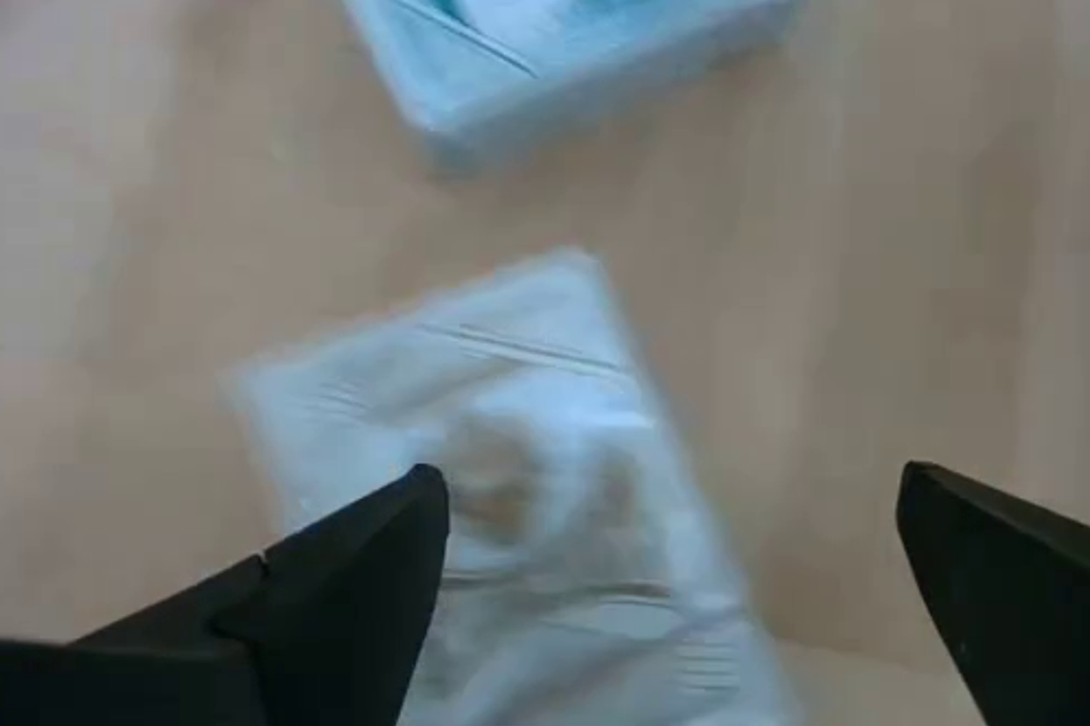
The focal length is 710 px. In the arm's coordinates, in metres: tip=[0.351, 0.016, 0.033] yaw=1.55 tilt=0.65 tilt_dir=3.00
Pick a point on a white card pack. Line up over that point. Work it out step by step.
White card pack: pixel (535, 501)
Where the gripper would land: (649, 509)
Offset right in the image: about -0.021 m
Offset up in the image: about 0.001 m
Image right, in the arm's axes = (cos(yaw), sin(yaw)) = (cos(1.55), sin(1.55)) = (0.021, 1.000)
Image up, in the arm's axes = (-sin(yaw), cos(yaw)) = (-1.000, 0.021)
Move = offset right * image right + offset up * image up = -0.021 * (0.021, 1.000) + 0.001 * (-1.000, 0.021) = (-0.001, -0.021) m
Target = tip + move = (0.351, 0.016) + (-0.001, -0.021) = (0.350, -0.005) m
Length of the move = sqrt((-0.001)^2 + (-0.021)^2) = 0.021 m
Lined up before the move (within 0.02 m)? 0.021 >= 0.02, so no
